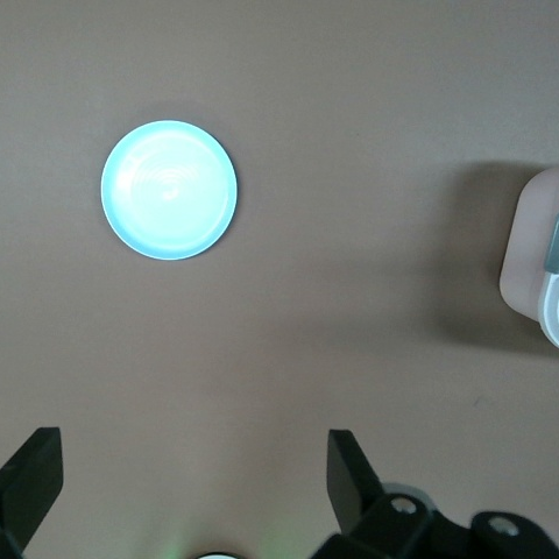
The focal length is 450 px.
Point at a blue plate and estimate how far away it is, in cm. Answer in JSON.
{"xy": [169, 190], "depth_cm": 61.8}
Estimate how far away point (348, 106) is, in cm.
59.3
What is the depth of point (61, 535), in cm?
73.0
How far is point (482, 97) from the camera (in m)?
0.582
